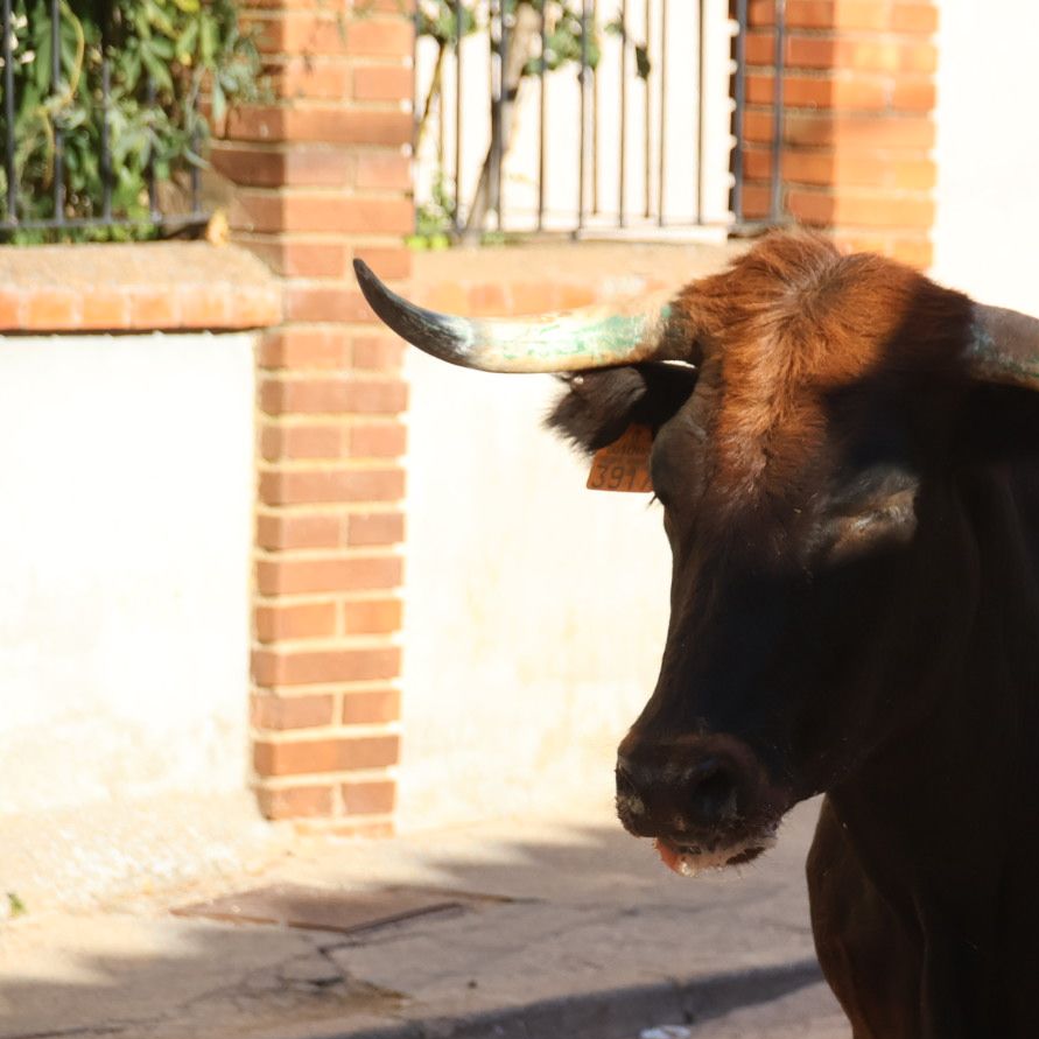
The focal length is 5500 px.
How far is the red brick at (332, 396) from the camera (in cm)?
1412.0
